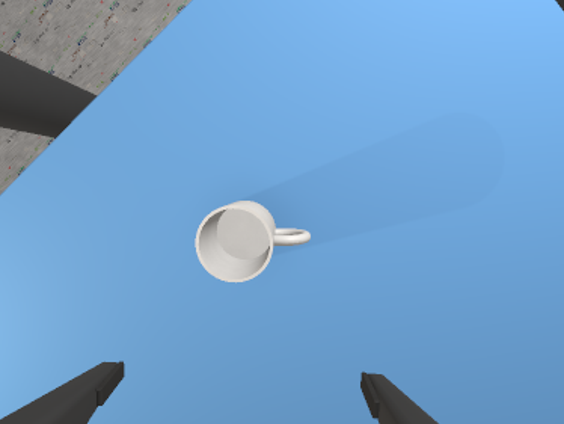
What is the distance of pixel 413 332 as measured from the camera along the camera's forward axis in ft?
1.490

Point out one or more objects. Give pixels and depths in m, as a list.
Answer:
- mug (242, 240): 0.444 m

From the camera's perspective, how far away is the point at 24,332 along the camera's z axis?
1.508ft

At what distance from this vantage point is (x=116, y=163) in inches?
17.47

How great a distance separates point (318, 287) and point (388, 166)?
0.158 m

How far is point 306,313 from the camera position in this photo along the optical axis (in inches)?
17.87

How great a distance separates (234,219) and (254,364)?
179 millimetres

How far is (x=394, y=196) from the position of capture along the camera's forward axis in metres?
0.443

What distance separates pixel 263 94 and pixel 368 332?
30.0 cm

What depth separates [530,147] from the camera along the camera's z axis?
1.436ft

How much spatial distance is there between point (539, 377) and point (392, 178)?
11.70 inches

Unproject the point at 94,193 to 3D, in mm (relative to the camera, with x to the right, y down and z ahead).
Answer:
(-218, -20, 446)

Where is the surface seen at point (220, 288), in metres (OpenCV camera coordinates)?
(-0.072, 0.092, 0.453)

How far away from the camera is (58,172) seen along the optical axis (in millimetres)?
445

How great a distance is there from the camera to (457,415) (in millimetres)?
461
